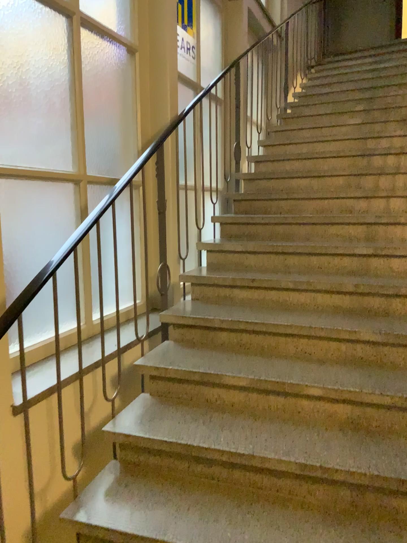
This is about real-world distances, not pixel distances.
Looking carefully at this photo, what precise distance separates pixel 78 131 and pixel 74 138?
0.04m

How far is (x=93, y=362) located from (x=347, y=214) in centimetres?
196

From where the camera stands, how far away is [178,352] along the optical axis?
2320 millimetres

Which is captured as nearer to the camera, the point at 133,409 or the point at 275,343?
the point at 133,409

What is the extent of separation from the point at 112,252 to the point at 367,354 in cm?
126

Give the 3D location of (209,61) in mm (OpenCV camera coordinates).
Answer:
(71, -1996, 4402)

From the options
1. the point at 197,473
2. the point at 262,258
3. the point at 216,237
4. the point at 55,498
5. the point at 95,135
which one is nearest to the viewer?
the point at 197,473

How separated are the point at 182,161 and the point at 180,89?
81cm

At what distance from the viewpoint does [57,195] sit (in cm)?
226

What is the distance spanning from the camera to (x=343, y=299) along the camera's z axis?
94.1 inches

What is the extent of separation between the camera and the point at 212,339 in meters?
2.36

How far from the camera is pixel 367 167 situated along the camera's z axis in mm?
3604

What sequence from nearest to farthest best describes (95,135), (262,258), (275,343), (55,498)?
(55,498), (275,343), (95,135), (262,258)

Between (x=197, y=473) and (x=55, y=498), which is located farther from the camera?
(x=55, y=498)

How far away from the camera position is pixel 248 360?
7.13ft

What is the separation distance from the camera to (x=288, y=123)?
15.1 ft

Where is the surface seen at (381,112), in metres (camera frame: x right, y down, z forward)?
(1.73, -1.48, 4.34)

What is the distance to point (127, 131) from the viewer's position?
9.98 feet

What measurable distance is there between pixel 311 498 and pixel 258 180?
264 cm

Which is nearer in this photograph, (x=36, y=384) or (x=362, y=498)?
(x=362, y=498)

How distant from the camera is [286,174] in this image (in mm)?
3756

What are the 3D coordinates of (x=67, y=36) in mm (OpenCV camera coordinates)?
(-700, -1191, 2334)

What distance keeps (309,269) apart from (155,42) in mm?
1822
